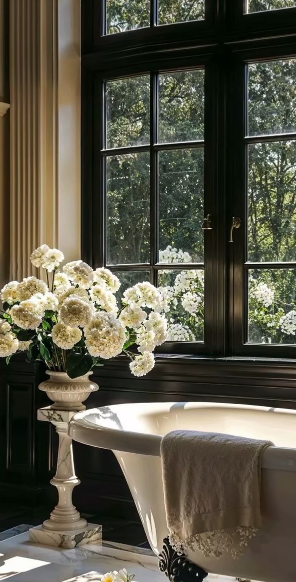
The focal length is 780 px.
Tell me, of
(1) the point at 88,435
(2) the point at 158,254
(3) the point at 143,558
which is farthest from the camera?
(2) the point at 158,254

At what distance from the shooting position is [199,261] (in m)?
3.80

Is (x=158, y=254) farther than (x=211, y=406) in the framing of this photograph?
Yes

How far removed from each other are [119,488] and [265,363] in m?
1.02

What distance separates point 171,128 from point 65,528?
1.96 m

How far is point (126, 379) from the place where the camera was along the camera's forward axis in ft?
12.6

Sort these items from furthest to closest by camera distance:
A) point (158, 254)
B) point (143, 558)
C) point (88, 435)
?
point (158, 254) → point (143, 558) → point (88, 435)

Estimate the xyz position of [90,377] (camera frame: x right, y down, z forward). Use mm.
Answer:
(-290, 435, 3924)

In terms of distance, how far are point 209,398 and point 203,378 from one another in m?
0.09

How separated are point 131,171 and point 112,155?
15cm

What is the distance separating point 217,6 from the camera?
3718 millimetres

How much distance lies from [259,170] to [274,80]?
0.42m

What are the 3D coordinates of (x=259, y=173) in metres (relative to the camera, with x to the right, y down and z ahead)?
(0.52, -0.55, 3.67)

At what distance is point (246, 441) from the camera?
2385 millimetres

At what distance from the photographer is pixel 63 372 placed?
340 cm

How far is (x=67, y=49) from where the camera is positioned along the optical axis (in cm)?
406

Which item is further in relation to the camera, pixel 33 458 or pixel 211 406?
pixel 33 458

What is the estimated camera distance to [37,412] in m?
3.64

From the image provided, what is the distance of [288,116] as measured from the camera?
3594 millimetres

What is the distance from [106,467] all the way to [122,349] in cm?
95

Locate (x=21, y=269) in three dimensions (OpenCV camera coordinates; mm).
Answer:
(-655, -114, 4036)

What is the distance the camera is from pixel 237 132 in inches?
146
